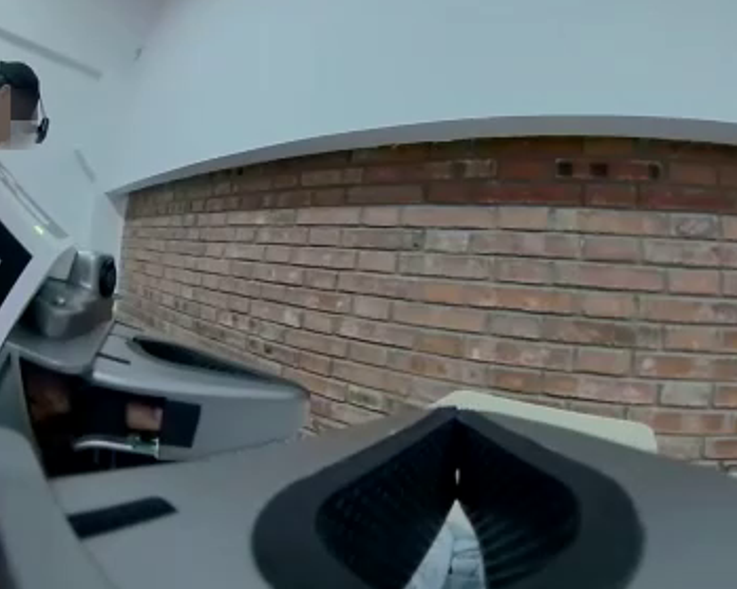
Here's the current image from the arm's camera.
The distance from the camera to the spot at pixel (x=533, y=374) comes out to 59 cm.
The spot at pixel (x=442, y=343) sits 71 cm from the camera.
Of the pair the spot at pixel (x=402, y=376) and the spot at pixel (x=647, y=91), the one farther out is the spot at pixel (x=402, y=376).
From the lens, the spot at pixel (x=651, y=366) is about 46 cm away.
